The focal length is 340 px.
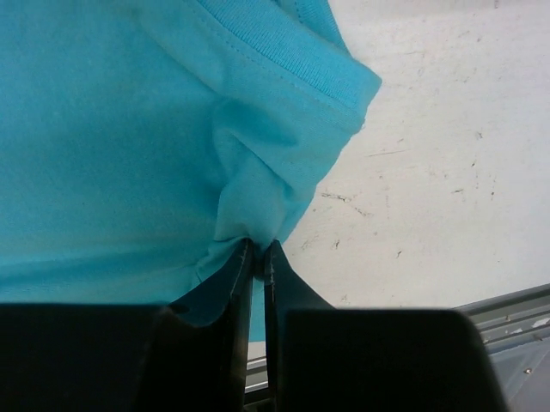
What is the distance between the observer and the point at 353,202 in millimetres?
194

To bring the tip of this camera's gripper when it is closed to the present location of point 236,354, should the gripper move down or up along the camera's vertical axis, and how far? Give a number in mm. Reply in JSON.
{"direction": "down", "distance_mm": 27}

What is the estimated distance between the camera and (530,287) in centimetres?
30.5

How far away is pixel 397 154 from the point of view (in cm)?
18.2

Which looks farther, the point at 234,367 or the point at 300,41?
the point at 300,41

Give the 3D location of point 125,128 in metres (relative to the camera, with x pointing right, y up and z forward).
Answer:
(-0.062, 0.034, 0.139)

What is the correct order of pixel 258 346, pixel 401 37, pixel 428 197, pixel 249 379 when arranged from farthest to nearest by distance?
pixel 249 379
pixel 258 346
pixel 428 197
pixel 401 37

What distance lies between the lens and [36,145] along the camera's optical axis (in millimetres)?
136

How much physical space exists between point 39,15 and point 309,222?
148mm

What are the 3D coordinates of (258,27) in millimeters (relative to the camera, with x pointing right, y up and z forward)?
(-6, 69, 125)

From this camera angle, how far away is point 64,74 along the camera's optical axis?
12.2cm

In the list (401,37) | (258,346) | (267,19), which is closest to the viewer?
(267,19)

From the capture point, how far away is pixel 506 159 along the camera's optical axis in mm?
204

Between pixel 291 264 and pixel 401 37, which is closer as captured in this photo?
pixel 401 37

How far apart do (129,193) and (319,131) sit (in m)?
0.091

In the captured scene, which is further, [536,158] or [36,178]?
[536,158]

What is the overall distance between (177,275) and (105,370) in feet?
0.525

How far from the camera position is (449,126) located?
18.0 cm

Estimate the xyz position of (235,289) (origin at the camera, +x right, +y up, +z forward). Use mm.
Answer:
(-11, -22, 94)

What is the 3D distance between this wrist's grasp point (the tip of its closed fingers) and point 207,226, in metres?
0.037

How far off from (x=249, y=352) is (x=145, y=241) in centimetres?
13.5

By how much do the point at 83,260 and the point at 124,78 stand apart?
0.096 metres

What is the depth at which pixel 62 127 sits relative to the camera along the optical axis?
0.133 metres

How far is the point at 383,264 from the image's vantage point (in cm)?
23.4

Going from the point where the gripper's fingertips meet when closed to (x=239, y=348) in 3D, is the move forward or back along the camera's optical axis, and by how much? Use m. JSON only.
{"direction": "back", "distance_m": 0.041}

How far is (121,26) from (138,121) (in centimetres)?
3.5

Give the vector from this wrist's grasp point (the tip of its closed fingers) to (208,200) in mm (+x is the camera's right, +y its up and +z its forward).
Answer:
(-27, 22, 16)
